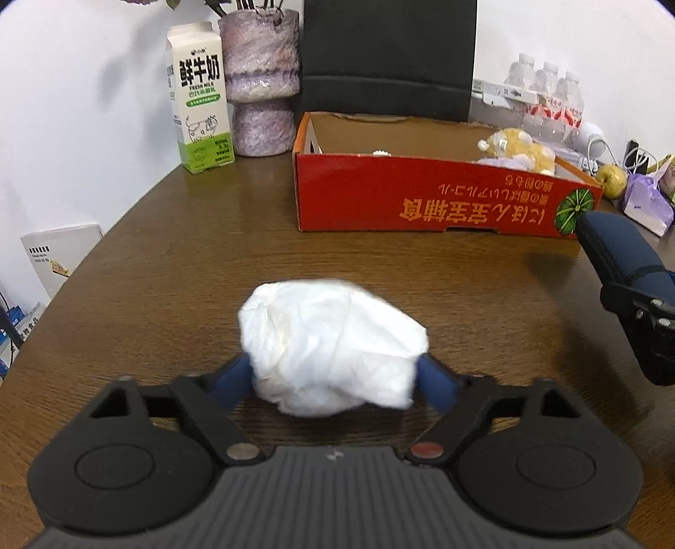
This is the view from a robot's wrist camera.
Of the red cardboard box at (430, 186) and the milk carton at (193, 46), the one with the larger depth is the milk carton.
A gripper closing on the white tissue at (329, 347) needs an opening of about 8 cm.
